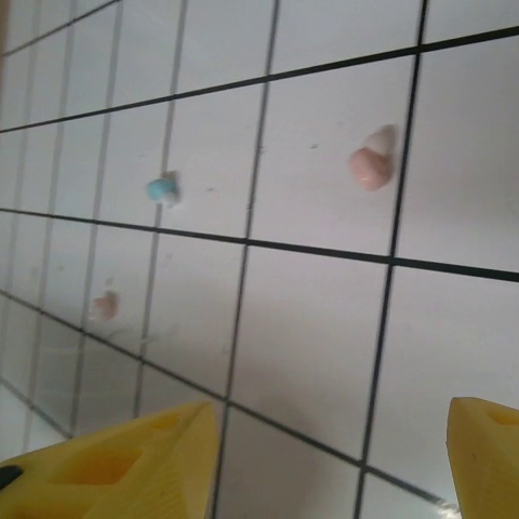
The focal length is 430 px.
- To stop the small light blue earbud at (163,191) from being pushed sideways into the small pink plastic earbud at (372,164), which side of the small light blue earbud at (163,191) should a stopper go on, left or right, as the camera sees it?
a. left
b. right
- b.
- In the camera image, which one lacks the other on its left side: the small light blue earbud at (163,191) or the small pink plastic earbud at (372,164)?
a. the small light blue earbud
b. the small pink plastic earbud
- a.
- If the small pink plastic earbud at (372,164) were moved to exactly where the small light blue earbud at (163,191) is, would it look bigger in the photo?
a. no
b. yes
- a.
